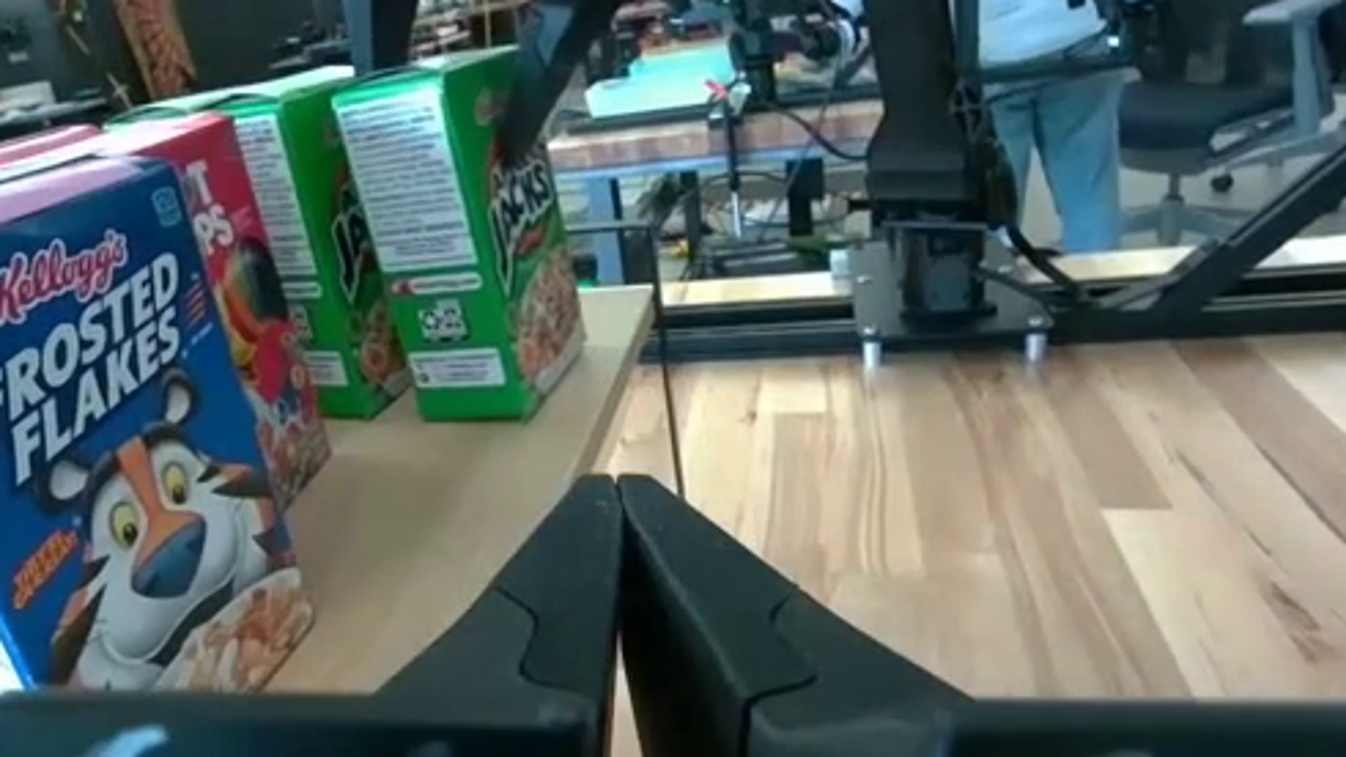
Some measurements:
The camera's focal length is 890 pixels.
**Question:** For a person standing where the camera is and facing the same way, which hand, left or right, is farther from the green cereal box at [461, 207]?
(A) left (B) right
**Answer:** B

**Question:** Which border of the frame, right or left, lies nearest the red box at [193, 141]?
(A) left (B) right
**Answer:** A

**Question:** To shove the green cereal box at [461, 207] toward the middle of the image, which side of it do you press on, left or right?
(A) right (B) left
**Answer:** B

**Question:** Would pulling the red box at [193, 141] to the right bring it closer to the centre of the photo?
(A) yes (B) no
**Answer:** A

